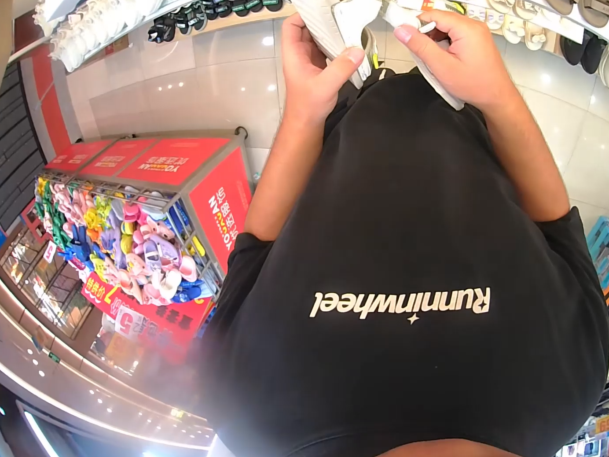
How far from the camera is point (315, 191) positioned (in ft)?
0.854

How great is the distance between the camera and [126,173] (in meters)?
1.451

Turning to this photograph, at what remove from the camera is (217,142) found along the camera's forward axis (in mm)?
1538

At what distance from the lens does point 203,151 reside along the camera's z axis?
1441 millimetres

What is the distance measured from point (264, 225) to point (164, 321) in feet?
5.595

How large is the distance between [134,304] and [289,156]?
1962 mm

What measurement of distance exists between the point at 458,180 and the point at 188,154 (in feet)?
5.079

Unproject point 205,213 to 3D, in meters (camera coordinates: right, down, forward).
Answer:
(-0.542, -0.075, 1.403)

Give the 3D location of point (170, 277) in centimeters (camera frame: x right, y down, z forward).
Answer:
(-74.8, 27.1, 134.7)

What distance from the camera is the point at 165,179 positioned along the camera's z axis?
1.286m

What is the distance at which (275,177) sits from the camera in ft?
1.080

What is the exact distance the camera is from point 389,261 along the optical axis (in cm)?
17.7

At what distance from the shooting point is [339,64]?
20.9 cm

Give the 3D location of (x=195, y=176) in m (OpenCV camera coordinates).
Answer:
(-0.566, -0.256, 1.295)

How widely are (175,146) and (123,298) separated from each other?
1188 mm

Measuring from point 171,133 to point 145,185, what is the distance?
26.14 inches

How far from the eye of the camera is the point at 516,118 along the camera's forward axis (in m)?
0.182

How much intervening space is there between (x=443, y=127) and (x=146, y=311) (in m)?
2.026
